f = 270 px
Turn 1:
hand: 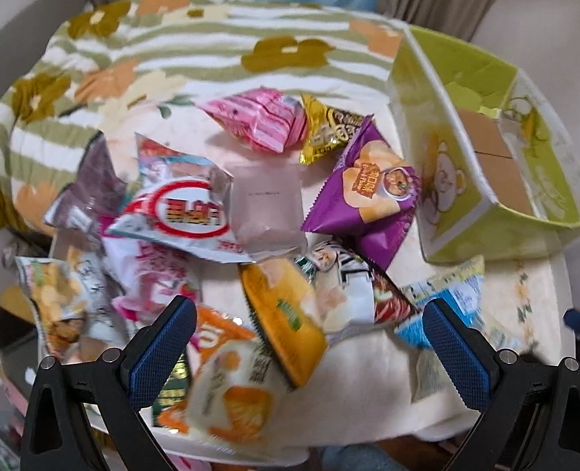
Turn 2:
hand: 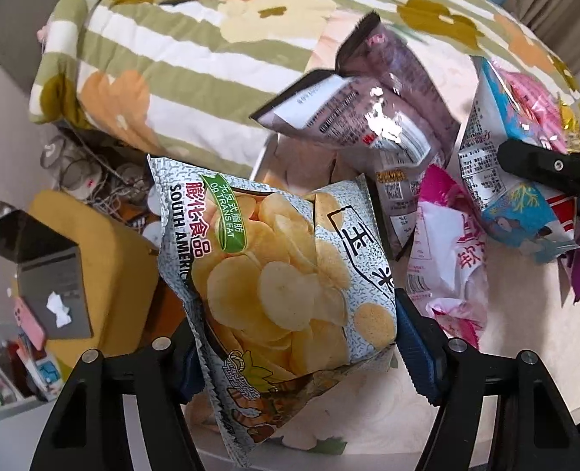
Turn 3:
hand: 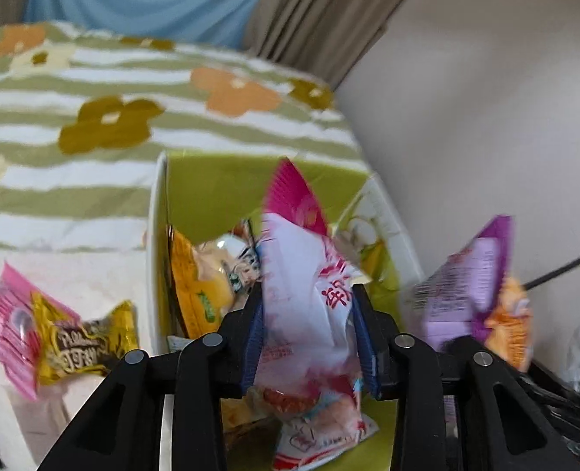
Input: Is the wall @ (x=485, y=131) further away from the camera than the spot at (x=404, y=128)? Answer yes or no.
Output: No
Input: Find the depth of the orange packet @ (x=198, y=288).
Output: 0.210m
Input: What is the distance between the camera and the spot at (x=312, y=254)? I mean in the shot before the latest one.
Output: 0.096m
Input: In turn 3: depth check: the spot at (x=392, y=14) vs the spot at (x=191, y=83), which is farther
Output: The spot at (x=392, y=14)
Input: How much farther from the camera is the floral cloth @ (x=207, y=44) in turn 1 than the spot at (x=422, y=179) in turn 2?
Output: 0.532m
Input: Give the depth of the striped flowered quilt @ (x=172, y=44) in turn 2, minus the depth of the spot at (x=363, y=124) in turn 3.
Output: -0.628m
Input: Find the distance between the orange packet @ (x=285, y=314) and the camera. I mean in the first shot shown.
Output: 0.171m
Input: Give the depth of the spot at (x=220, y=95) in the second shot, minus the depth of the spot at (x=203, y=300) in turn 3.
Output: 0.205m
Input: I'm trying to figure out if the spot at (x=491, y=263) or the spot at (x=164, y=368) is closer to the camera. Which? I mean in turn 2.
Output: The spot at (x=164, y=368)
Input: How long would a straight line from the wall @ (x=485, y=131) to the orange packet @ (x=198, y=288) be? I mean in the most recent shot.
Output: 0.808m
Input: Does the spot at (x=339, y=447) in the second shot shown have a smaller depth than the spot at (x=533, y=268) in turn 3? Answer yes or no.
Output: Yes
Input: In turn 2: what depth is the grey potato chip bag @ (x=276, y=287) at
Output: 0.086m
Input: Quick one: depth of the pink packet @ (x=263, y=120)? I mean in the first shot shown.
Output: 0.245m
